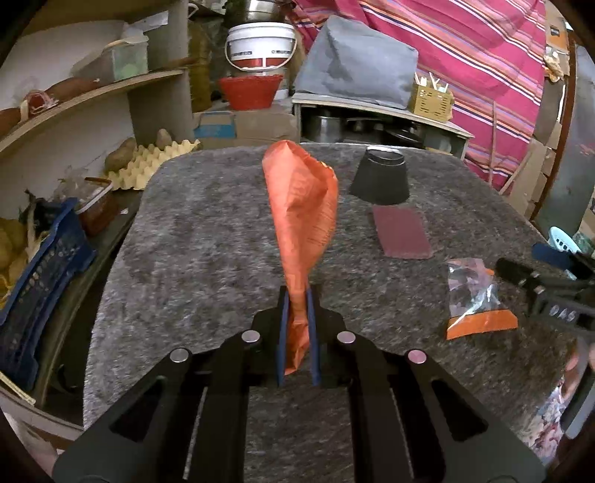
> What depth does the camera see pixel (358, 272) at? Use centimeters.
22.1 cm
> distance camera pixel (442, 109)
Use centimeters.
68.5 cm
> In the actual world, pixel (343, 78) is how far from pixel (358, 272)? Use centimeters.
87.6 cm
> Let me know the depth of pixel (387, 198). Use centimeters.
30.6 cm
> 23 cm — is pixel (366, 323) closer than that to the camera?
yes
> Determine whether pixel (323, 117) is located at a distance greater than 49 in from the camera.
no
